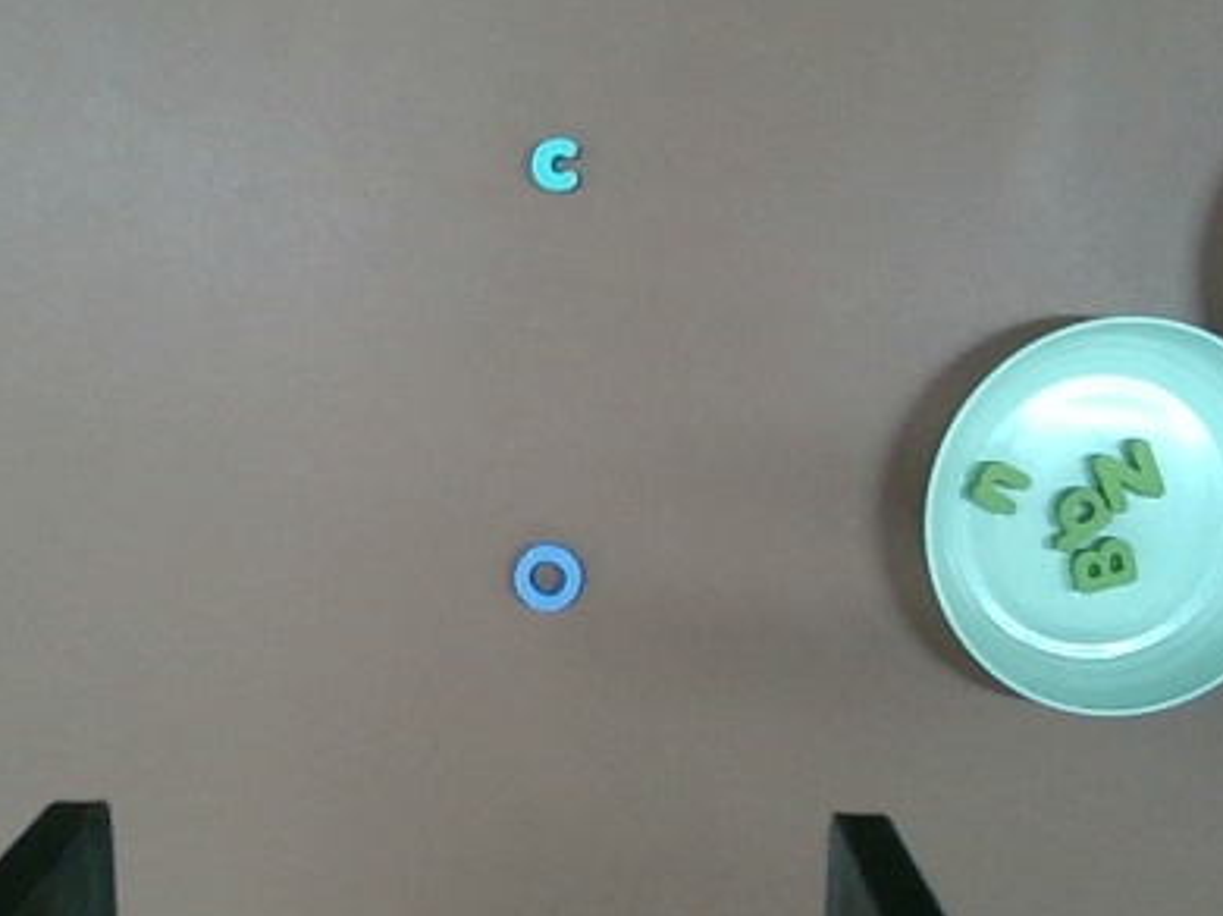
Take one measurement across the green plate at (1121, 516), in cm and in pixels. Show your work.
True size ≈ 19.6 cm
Edge pixels: (1121, 318), (1121, 713)
Apparent size = 713 - 318 = 395 px
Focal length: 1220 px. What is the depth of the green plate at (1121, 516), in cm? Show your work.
Distance = focal length * true size / apparent size = 1220 * 19.6 / 395 = 60.5 cm
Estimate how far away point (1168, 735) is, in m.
0.626
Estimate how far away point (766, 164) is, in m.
0.593
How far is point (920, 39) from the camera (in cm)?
59.1
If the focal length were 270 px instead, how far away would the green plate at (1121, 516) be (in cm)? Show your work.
Distance = focal length * true size / apparent size = 270 * 19.6 / 395 = 13.4 cm
